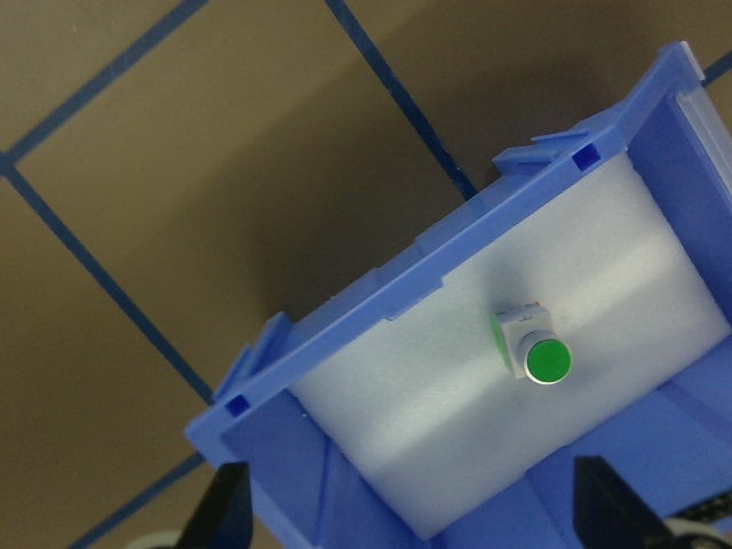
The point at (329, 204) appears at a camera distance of 14.3in.
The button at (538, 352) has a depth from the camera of 12.5in.
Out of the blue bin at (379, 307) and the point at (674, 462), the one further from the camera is the point at (674, 462).
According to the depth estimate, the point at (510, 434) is 15.0in from the camera.
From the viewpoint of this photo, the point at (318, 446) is 14.0in away.
